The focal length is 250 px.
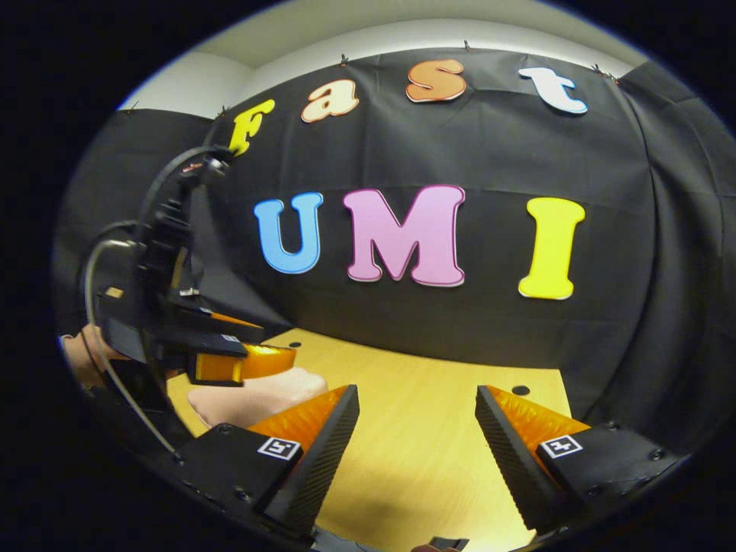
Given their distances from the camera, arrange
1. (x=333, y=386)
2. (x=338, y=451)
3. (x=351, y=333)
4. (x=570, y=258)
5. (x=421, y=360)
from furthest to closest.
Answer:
(x=351, y=333), (x=421, y=360), (x=333, y=386), (x=570, y=258), (x=338, y=451)

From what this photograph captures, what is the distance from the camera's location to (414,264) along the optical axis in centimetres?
67.9

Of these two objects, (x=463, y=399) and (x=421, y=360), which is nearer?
(x=463, y=399)

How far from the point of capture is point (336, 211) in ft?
2.405

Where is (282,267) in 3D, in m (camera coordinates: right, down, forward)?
(-0.328, -0.036, 0.892)

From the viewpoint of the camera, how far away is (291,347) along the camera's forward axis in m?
0.907

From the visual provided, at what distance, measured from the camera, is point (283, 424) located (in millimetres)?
93

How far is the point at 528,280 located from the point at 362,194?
548 millimetres

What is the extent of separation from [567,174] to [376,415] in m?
0.893

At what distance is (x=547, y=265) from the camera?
52.1 cm

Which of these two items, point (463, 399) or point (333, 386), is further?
point (333, 386)

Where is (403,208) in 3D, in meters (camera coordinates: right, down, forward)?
(0.094, -0.214, 0.647)

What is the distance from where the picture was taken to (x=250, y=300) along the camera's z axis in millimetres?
1035

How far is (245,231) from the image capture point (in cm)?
92.2

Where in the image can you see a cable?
[89,274]

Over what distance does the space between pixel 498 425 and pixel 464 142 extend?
2.307 ft

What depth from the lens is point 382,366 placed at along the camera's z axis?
0.758 meters

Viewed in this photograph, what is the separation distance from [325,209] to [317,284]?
29.0cm
